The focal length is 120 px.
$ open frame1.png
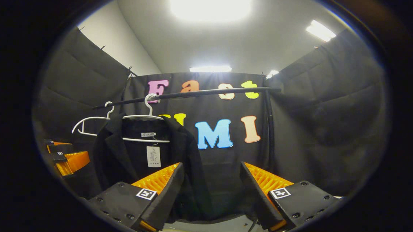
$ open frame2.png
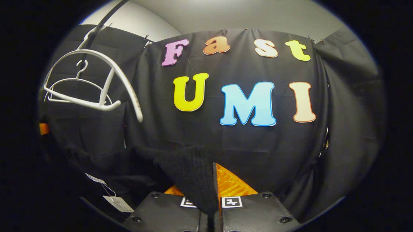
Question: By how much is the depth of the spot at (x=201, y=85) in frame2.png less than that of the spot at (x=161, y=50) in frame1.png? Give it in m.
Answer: 1.41 m

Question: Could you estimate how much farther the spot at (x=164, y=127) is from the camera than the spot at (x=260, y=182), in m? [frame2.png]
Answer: 0.30 m

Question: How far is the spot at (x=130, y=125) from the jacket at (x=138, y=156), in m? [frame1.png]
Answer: 0.13 m

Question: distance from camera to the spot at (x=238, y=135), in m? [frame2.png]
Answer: 0.64 m

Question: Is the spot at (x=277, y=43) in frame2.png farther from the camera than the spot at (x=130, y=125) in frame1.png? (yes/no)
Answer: Yes

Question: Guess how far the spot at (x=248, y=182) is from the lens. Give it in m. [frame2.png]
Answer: 0.57 m

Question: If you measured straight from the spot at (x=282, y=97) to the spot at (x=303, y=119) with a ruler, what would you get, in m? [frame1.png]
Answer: 0.30 m

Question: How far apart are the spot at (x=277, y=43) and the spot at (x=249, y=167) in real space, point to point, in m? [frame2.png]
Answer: 0.99 m

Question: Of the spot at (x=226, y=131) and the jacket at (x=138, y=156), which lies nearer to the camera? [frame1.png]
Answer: The jacket at (x=138, y=156)

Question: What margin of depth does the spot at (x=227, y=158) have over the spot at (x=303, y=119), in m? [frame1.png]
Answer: 0.29 m

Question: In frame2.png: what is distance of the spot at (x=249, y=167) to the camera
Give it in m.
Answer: 0.59 m

